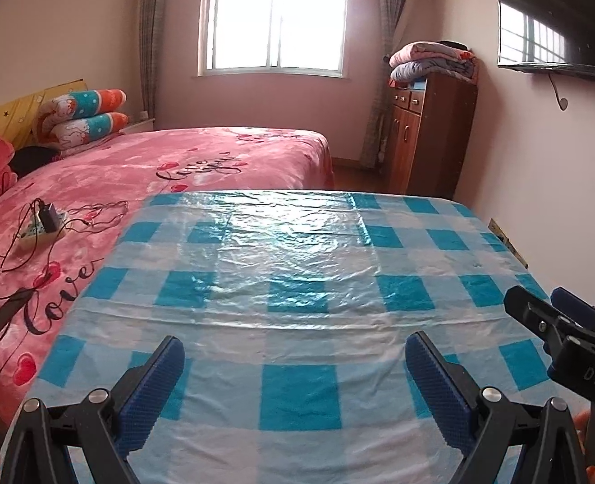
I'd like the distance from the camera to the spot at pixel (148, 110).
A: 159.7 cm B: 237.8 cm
B
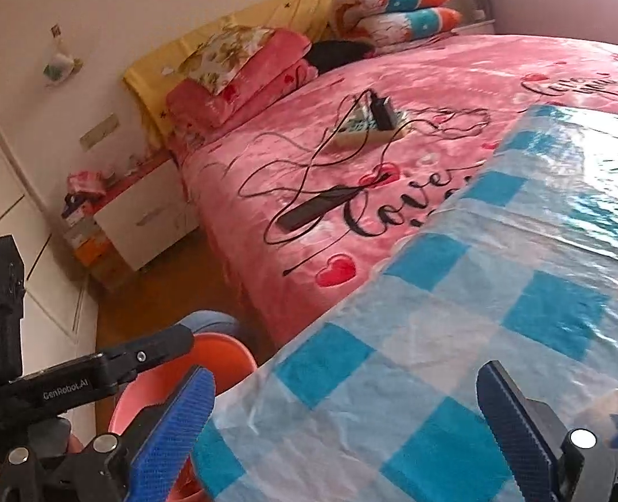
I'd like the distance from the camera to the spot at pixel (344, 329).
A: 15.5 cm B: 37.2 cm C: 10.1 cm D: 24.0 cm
D
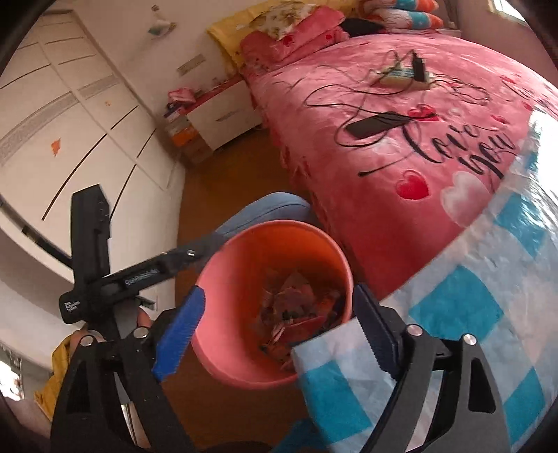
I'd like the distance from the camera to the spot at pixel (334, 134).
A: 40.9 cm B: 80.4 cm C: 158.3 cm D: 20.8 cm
A
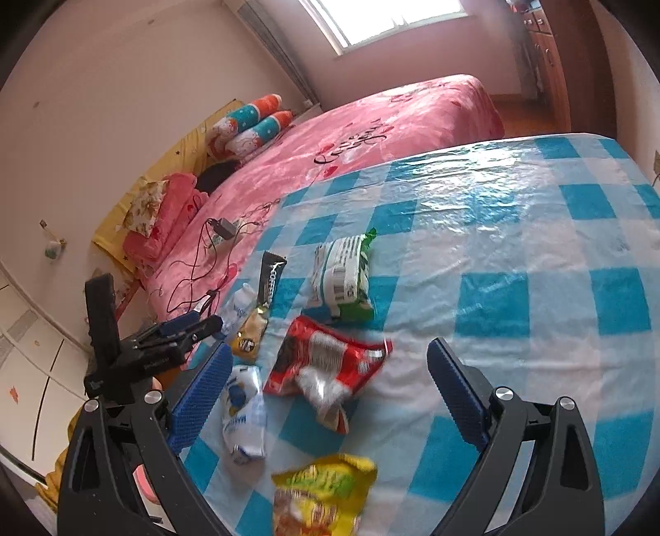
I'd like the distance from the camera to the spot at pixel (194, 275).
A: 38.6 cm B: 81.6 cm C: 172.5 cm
B
